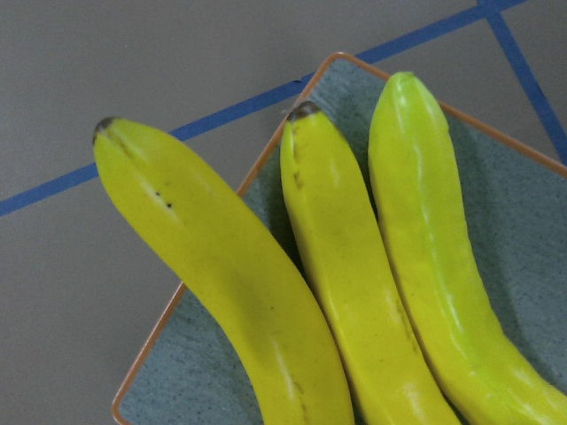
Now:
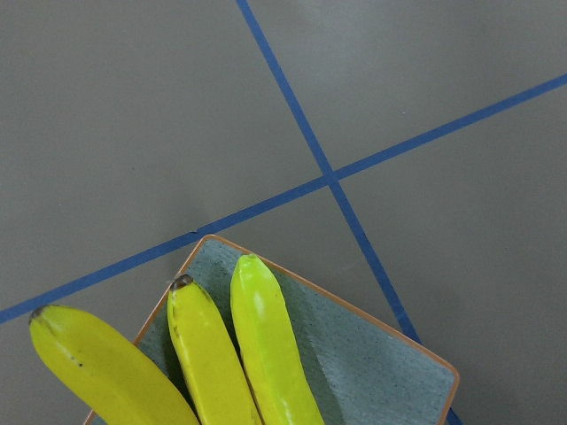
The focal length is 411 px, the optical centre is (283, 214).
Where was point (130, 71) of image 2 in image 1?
out of view
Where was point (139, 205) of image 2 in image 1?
[226, 46]
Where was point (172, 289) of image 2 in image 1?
[290, 120]
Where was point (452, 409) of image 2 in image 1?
out of view
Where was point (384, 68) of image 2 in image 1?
out of view
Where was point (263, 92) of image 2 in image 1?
out of view
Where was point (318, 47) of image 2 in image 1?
out of view
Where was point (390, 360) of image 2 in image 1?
out of view
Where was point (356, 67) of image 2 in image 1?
out of view
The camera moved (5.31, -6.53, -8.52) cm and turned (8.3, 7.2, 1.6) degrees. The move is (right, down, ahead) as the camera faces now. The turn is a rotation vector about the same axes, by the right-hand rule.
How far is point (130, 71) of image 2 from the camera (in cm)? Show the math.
Match in image 1: out of view, so can't triangulate
Depth ≈ 41.2 cm
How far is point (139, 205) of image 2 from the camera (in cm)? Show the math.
Match in image 1: (226, 46)
Lens distortion: small
With the camera's turn undone = (226, 46) rotated by (-8.3, -7.2, -1.6) degrees = (172, 111)
Disparity in y = 111 − 205 = -94 px
Pixels from centre = 111 − 214 = -103 px
Depth = (focal length × move down − pixels from centre × move ahead) / disparity = (411 × (-6.53) − (-103) × (-8.52)) / (-94) = (-2683.83 − 877.56) / (-94) = -3561.39 / (-94) = 37.9 cm
